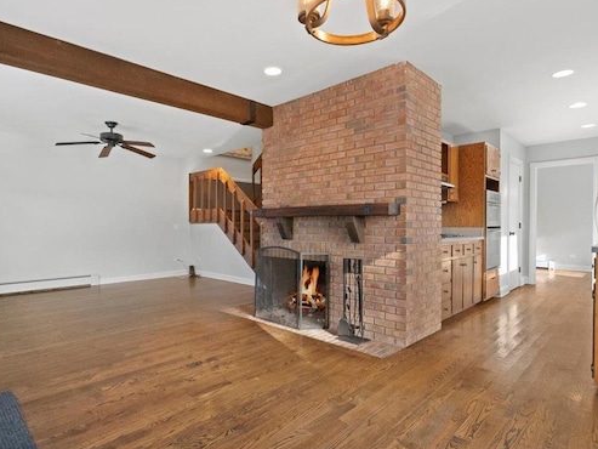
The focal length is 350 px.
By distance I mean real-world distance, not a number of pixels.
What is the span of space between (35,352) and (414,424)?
318 cm

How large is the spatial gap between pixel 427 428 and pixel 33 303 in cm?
548

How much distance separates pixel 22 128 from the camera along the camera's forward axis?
17.4 feet

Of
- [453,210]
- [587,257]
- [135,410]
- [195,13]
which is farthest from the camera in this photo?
[587,257]

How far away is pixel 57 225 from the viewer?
6.19m

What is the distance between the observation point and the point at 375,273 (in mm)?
3443

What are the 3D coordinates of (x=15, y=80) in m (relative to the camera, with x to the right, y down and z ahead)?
(-2.90, -1.46, 3.50)

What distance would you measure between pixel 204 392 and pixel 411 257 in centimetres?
210

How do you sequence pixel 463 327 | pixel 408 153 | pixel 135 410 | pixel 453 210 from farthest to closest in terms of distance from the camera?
pixel 453 210 → pixel 463 327 → pixel 408 153 → pixel 135 410

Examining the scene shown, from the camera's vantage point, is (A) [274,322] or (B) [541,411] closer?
(B) [541,411]

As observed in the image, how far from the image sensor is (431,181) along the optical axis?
366 centimetres

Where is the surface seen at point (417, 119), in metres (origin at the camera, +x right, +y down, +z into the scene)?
(1.11, -0.99, 3.45)

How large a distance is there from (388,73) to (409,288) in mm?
1991

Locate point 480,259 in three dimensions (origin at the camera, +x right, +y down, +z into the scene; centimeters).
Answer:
(252, 49, 507)

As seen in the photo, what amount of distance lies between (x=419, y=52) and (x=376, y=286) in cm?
212

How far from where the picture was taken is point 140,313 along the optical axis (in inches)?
174

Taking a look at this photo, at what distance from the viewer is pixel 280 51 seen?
3.10 metres

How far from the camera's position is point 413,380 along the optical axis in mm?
2561

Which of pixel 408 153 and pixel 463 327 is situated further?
pixel 463 327

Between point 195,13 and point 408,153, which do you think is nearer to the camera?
point 195,13

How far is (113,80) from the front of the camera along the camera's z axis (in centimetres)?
313

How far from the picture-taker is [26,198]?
584cm

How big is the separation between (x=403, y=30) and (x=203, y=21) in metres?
1.51
